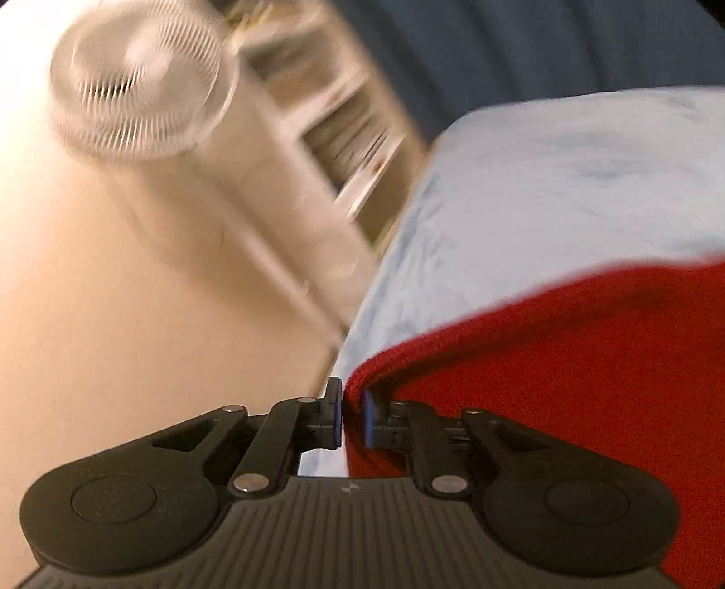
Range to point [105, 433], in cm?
53.8
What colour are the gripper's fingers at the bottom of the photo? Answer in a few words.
Black or dark grey
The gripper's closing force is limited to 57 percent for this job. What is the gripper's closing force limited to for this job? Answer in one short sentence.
The closing force is limited to 57 percent.
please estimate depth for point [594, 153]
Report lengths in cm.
46.0
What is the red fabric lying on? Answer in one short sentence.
The red fabric is lying on a pale blue sheet.
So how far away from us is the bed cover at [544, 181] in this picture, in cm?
49.1
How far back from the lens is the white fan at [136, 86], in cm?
35.4
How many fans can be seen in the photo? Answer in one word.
One
